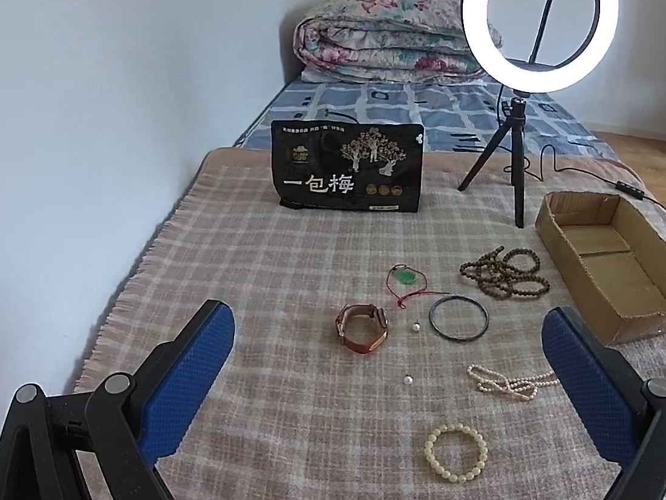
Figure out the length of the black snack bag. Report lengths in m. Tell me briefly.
0.234 m end to end.

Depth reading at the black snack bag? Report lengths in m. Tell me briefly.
Depth: 0.574 m.

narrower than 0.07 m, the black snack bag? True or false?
False.

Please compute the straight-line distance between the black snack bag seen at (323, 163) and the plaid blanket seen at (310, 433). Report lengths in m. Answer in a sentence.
My estimate is 0.391 m.

